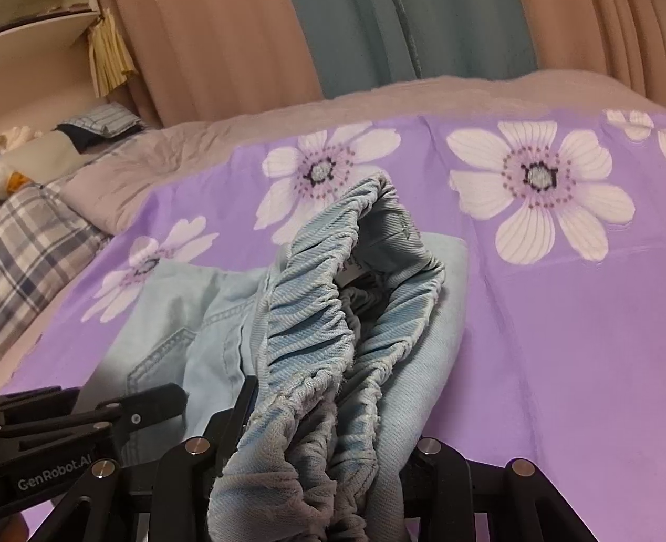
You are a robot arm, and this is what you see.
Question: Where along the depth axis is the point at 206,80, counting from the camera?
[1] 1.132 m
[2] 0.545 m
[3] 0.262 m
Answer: [1] 1.132 m

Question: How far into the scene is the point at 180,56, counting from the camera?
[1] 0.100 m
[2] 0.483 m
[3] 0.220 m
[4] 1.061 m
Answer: [4] 1.061 m

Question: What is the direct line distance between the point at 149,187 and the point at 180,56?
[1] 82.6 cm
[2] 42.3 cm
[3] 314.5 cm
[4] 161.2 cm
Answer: [1] 82.6 cm

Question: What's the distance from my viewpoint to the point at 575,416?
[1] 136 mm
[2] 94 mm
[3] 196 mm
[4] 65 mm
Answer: [1] 136 mm

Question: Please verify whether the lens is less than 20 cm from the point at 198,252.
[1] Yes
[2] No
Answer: [2] No

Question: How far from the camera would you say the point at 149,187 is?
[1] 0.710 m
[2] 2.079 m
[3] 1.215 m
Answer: [1] 0.710 m

